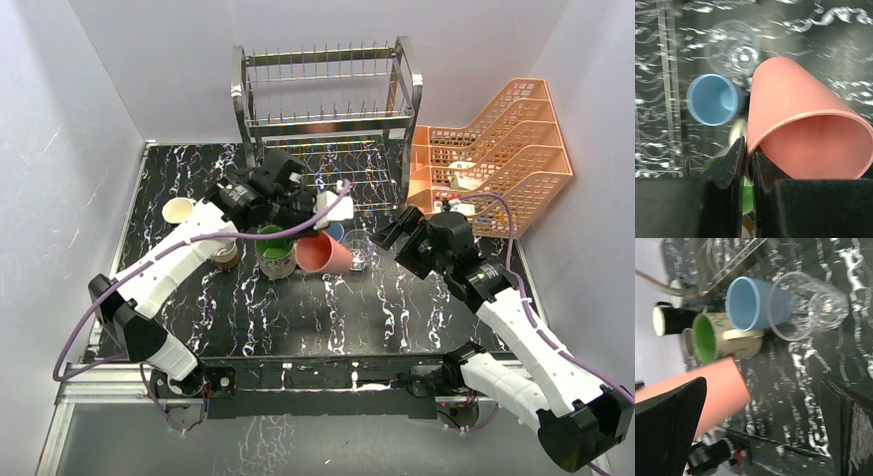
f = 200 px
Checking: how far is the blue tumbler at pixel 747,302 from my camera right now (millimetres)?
328 mm
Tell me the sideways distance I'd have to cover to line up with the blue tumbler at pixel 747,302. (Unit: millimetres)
left 31 mm
